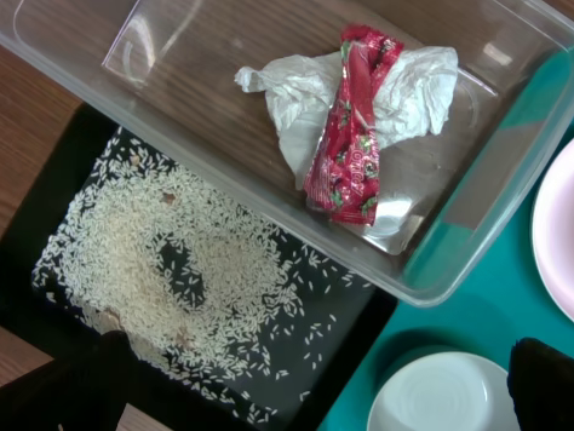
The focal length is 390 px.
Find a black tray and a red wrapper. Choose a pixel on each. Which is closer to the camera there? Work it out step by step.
Black tray: pixel (16, 308), depth ~ 31.3 cm
Red wrapper: pixel (342, 177), depth ~ 26.8 cm
Compare the depths: 26.8 < 31.3
Closer: red wrapper
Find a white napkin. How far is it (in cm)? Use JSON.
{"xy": [299, 80], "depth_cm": 26.0}
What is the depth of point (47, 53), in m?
0.227
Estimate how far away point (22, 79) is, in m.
0.316
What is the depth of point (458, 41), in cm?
31.6
